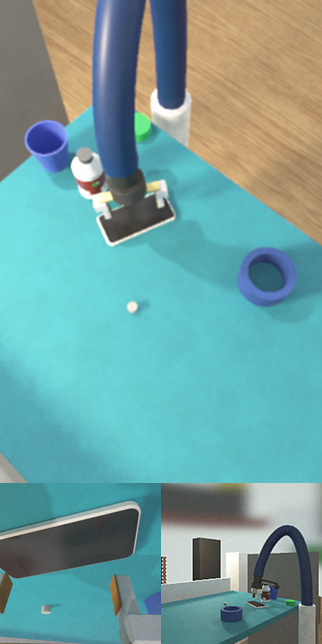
Report the point-to-point distance between the phone at (65, 541) and the surface at (86, 539).
The distance from the phone at (65, 541) to the surface at (86, 539) is 1.9 cm.
Find the real distance, not the image one, between the surface at (99, 574) and the cap at (46, 609).
The actual distance between the surface at (99, 574) and the cap at (46, 609) is close to 14.1 cm.
Checking: how far is the cap at (46, 609) from my camera right now?
From the viewpoint of this photo, the cap at (46, 609) is 29.6 cm away.
In this picture, how far from the camera is the surface at (86, 539)?
The surface at (86, 539) is at a depth of 14.3 cm.
For this image, determine the depth of the phone at (65, 541).
The picture puts the phone at (65, 541) at a depth of 14.2 cm.
For the log: distance between the surface at (37, 604) and the surface at (29, 496)?
The surface at (37, 604) and the surface at (29, 496) are 22.7 cm apart.
